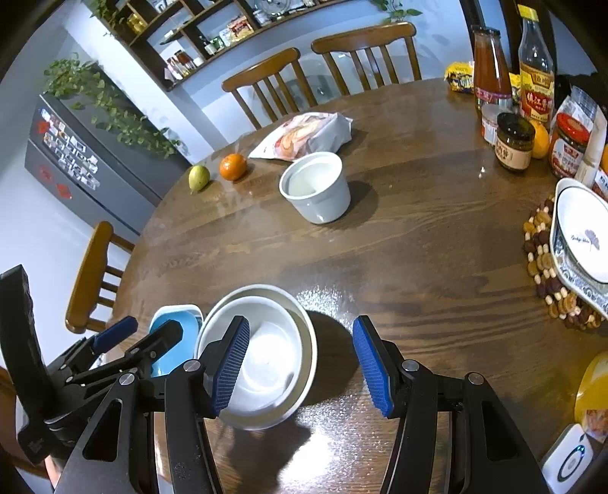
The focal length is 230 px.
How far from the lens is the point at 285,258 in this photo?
1.007 ft

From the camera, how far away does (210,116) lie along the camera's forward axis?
4.141 ft

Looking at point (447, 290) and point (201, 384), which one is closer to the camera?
point (201, 384)

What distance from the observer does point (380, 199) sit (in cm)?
28.6

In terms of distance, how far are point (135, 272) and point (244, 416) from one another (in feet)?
1.795

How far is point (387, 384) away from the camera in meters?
0.072

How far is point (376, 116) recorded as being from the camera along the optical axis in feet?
1.269

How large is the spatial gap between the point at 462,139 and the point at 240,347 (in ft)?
1.322

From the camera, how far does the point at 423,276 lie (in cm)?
21.6

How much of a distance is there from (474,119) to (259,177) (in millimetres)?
435

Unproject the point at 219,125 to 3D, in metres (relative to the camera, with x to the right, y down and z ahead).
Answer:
(-0.562, -0.914, 1.328)

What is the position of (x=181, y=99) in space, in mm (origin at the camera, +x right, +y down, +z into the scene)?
(-739, -983, 1047)

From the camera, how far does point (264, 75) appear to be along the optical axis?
879 millimetres

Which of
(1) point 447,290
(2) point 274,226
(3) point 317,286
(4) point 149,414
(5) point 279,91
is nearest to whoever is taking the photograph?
(4) point 149,414

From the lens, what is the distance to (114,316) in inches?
18.98

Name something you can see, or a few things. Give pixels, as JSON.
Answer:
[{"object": "beaded trivet", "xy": [547, 276]}]

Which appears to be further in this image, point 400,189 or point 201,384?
point 400,189

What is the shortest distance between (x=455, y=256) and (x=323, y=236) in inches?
6.36
